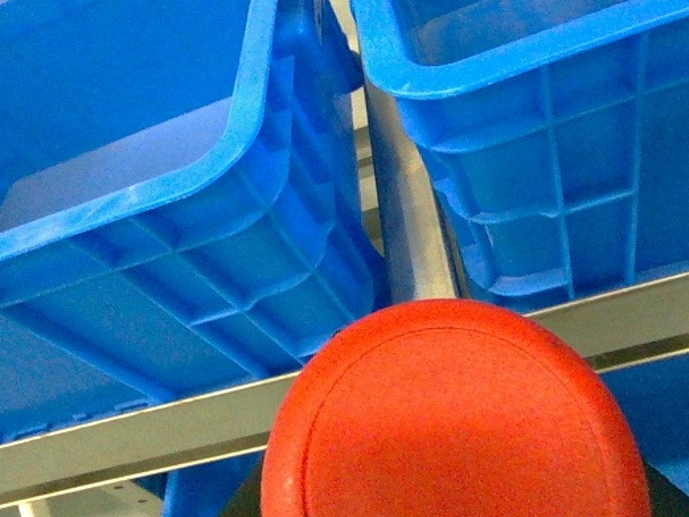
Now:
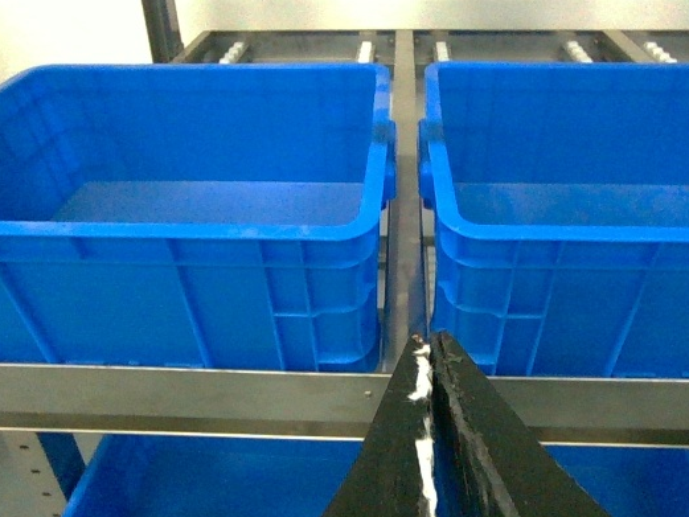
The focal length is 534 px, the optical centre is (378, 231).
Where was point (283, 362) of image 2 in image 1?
[255, 367]
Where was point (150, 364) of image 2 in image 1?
[97, 414]
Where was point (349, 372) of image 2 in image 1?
hidden
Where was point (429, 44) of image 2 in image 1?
out of view
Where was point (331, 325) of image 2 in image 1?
[289, 308]
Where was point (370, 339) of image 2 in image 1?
[367, 298]
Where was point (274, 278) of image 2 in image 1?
[153, 278]
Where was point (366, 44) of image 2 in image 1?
out of view
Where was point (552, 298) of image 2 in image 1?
[642, 153]
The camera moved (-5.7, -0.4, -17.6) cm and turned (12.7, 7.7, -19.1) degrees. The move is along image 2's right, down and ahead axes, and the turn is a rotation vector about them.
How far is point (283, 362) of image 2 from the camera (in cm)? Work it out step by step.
Match in image 1: (255, 367)
Lens distortion: small
Corrected for the turn = (255, 367) rotated by (-12.7, -7.7, 19.1) degrees = (100, 442)
Disparity in x = 100 - 283 = -183 px
Pixels from centre = 100 - 378 = -278 px
Depth = (focal length * move right - pixels from centre * move ahead) / disparity = (534 * (-5.7) - (-278) * (-17.6)) / (-183) = (-3043.8 - 4892.8) / (-183) = -7936.6 / (-183) = 43.4 cm
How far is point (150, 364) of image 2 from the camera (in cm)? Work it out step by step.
Match in image 1: (97, 414)
Lens distortion: small
Corrected for the turn = (97, 414) rotated by (-12.7, -7.7, 19.1) degrees = (-111, 442)
Disparity in x = -111 - 150 = -261 px
Pixels from centre = -111 - 378 = -489 px
Depth = (focal length * move right - pixels from centre * move ahead) / disparity = (534 * (-5.7) - (-489) * (-17.6)) / (-261) = (-3043.8 - 8606.4) / (-261) = -11650.2 / (-261) = 44.6 cm
